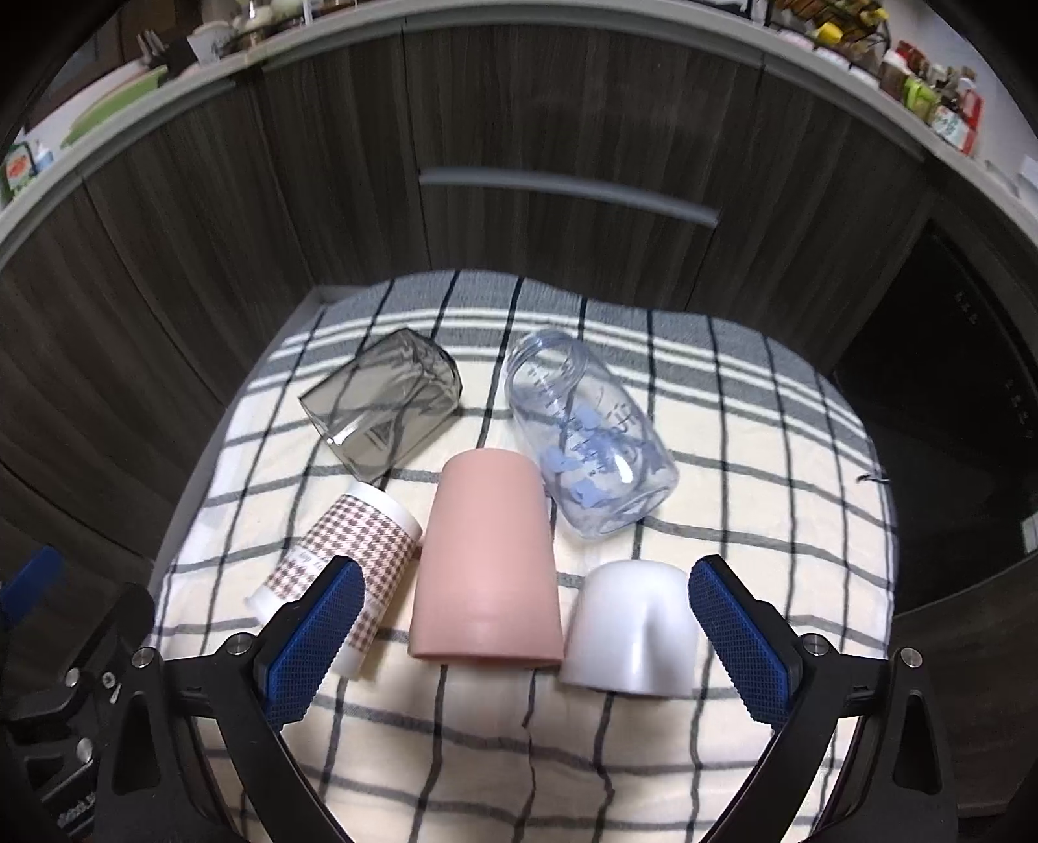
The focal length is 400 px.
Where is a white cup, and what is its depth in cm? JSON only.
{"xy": [632, 636], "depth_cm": 15.6}
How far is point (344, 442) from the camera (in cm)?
21.1
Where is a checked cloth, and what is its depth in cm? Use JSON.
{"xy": [412, 750], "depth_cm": 17.0}
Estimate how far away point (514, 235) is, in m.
0.75
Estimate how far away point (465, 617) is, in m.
0.15
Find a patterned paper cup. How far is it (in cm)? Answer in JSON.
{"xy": [365, 525], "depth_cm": 18.7}
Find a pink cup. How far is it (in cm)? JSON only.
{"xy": [484, 593], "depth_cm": 16.1}
